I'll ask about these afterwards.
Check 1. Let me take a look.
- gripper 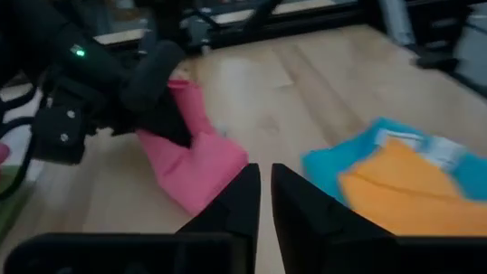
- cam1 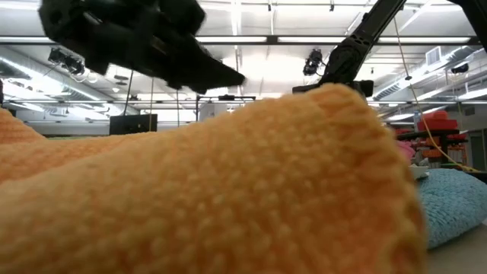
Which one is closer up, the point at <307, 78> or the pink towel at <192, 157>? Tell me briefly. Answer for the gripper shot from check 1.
The pink towel at <192, 157> is closest.

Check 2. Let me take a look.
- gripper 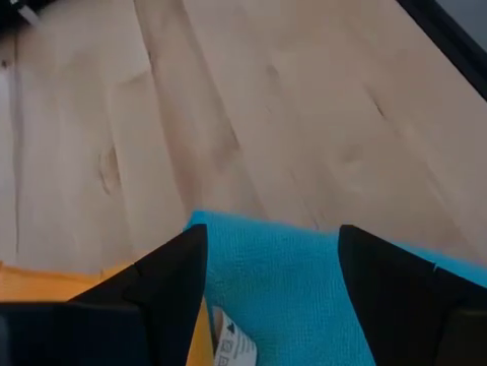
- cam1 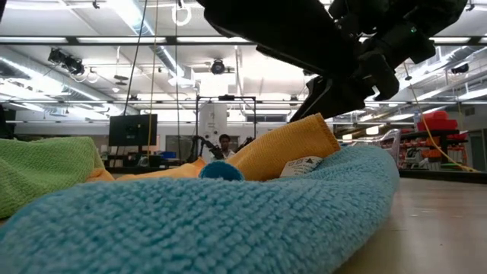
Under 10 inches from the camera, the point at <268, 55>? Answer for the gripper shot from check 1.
no

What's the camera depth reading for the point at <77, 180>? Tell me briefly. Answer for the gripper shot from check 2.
Close to 10.2 inches.

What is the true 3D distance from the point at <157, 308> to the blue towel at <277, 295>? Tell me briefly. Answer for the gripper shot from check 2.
Looks like 4.3 inches.

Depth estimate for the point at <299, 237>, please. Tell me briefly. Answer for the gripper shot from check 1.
I'd say 2.9 inches.

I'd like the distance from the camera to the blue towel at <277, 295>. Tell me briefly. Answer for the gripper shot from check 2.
Roughly 6.3 inches.

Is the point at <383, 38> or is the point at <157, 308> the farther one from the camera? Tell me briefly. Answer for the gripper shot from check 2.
The point at <383, 38> is farther.

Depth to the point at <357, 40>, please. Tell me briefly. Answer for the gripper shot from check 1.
It's about 19.8 inches away.

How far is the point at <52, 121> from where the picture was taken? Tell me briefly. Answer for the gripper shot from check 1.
8.5 inches.

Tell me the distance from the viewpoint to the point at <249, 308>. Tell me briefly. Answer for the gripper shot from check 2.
Roughly 6.4 inches.

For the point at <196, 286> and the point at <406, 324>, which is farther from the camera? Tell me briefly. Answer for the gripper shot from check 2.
Farther: the point at <196, 286>

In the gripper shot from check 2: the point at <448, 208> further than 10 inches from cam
no

